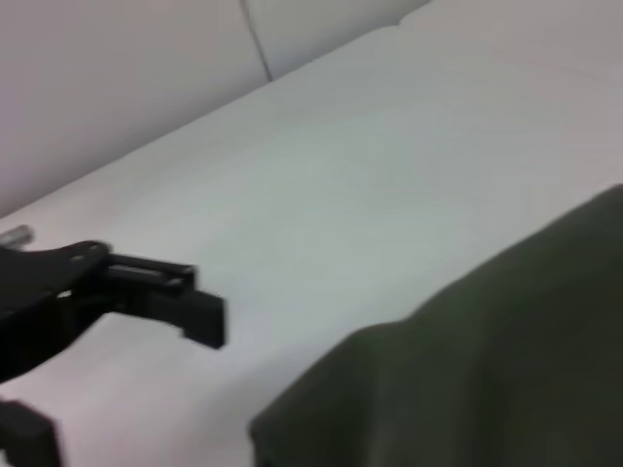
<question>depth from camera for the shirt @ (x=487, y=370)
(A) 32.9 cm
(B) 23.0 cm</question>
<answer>(B) 23.0 cm</answer>
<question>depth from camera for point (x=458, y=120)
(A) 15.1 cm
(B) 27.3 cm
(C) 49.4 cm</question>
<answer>(C) 49.4 cm</answer>
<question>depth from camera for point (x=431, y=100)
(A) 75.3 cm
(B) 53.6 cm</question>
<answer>(B) 53.6 cm</answer>
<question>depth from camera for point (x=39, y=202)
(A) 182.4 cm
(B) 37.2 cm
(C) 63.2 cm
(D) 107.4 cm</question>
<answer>(C) 63.2 cm</answer>
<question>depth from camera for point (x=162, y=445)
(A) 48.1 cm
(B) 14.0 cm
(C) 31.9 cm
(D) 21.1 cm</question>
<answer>(C) 31.9 cm</answer>
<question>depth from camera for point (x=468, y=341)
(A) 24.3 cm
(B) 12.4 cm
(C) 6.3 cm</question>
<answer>(A) 24.3 cm</answer>
